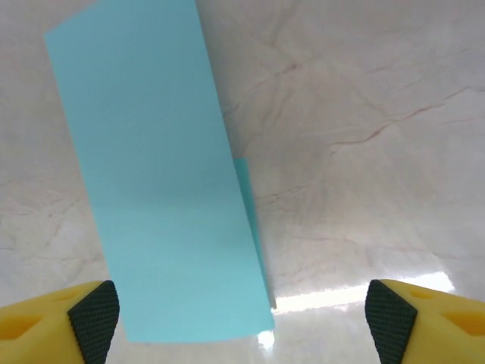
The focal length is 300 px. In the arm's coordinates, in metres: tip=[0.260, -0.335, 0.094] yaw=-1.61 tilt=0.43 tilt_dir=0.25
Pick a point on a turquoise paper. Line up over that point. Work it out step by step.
Turquoise paper: at (130, 61)
Spot straight below the gripper: (256, 241)
Error right in the picture ≈ -0.071 m
Error up in the picture ≈ 0.102 m
Picture right, in the arm's axes = (cos(yaw), sin(yaw)) = (cos(-1.61), sin(-1.61)) = (-0.039, -0.999)
Picture up, in the arm's axes = (-sin(yaw), cos(yaw)) = (0.999, -0.039)
Move = error right × picture right + error up × picture up = -0.071 × (-0.039, -0.999) + 0.102 × (0.999, -0.039) = (0.105, 0.067) m
Target = tip + move = (0.260, -0.335) + (0.105, 0.067) = (0.365, -0.268) m
Distance to move = √(0.105² + 0.067²) = 0.125 m
Already lined up (within 0.02 m)? 0.125 ≥ 0.02, so no
